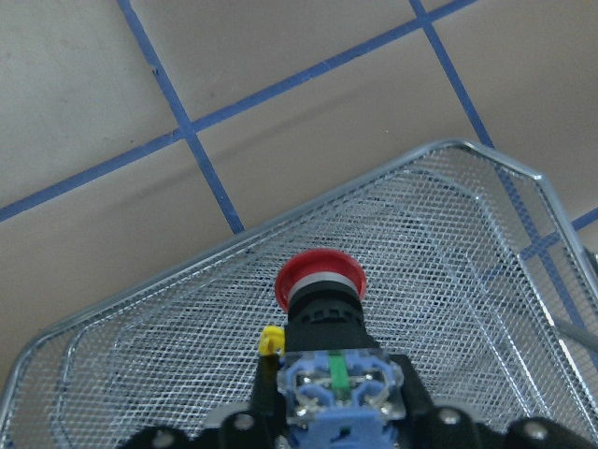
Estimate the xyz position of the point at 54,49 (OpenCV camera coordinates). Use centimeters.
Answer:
(-20.7, -14.8, 36.4)

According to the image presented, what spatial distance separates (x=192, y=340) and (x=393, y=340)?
167 mm

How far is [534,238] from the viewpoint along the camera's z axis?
40.2 centimetres

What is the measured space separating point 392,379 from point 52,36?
391mm

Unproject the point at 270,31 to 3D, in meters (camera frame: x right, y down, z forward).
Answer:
(-0.027, -0.171, 0.385)

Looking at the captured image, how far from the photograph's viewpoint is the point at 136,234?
1.190 feet

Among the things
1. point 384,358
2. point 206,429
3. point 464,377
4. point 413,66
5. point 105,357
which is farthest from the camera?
point 413,66

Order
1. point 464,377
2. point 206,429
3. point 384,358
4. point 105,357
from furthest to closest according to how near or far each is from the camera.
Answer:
point 464,377, point 105,357, point 384,358, point 206,429

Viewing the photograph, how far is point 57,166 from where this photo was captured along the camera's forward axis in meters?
0.36

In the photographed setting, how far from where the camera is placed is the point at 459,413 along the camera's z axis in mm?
113

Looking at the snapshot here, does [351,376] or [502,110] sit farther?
[502,110]

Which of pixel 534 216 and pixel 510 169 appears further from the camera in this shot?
pixel 534 216

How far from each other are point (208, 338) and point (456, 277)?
8.58 inches

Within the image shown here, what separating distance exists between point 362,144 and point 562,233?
8.10 inches

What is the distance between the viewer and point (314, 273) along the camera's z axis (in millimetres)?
189

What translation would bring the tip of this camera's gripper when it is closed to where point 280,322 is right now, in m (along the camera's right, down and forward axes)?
(-0.028, 0.022, 0.196)

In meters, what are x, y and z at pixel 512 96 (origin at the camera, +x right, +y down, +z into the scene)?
(0.198, -0.120, 0.407)

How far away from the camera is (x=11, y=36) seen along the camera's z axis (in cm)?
36.1

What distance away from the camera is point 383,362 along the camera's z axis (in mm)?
136

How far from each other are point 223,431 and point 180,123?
309mm

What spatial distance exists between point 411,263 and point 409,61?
0.18 m

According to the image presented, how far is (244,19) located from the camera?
0.38 metres

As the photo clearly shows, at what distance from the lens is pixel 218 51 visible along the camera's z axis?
37.9 centimetres

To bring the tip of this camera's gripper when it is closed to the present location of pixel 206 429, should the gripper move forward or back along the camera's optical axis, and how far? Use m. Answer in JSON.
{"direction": "back", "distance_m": 0.045}

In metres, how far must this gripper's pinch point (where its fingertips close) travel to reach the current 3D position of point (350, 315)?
0.03

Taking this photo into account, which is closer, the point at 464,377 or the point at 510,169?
the point at 510,169

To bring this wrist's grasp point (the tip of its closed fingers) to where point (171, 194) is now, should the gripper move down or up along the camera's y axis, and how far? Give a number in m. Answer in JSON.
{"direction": "up", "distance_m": 0.083}
